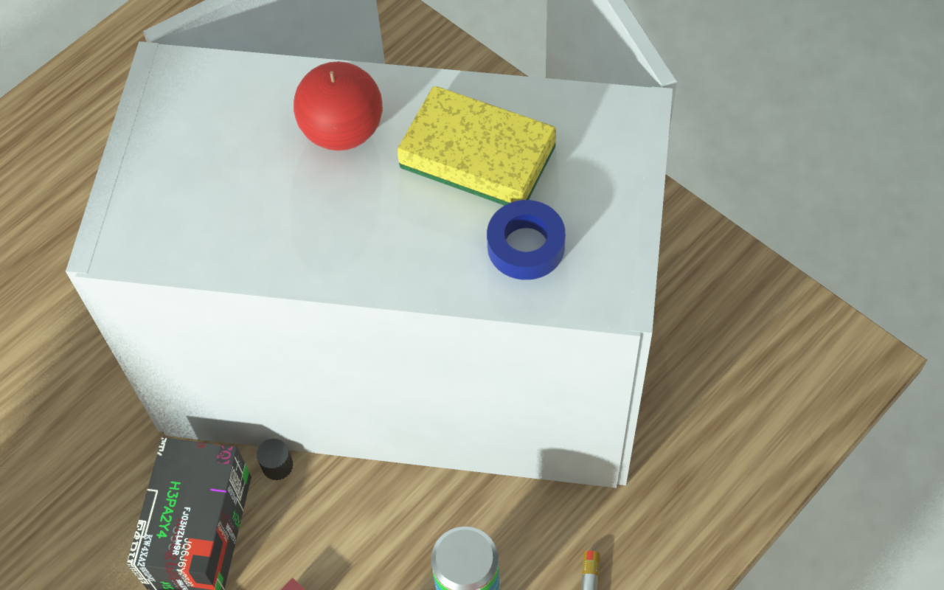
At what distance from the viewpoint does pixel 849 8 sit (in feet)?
7.600

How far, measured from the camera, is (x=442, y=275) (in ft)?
3.380

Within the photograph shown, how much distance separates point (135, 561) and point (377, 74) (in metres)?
0.453

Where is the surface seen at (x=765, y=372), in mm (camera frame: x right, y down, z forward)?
(276, 73, 1313)

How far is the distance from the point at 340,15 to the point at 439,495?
44.4 centimetres

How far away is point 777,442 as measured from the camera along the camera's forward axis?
1.279 m

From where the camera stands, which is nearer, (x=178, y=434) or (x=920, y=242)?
(x=178, y=434)

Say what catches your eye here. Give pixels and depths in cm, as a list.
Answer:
- box (190, 516): 118.6 cm
- cap (274, 459): 125.6 cm

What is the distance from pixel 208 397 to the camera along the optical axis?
1209 mm

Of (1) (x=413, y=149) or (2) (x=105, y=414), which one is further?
(2) (x=105, y=414)

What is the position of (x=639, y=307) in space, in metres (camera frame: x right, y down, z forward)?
(0.121, 0.009, 1.011)

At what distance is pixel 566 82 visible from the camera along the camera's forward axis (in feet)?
3.649

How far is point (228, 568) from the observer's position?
123.3 centimetres

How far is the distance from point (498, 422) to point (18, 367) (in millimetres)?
492

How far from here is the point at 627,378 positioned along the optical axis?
106.3 centimetres

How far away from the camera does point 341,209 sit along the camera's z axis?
41.79 inches

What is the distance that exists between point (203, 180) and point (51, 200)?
0.421 m

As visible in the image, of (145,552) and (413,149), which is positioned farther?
(145,552)
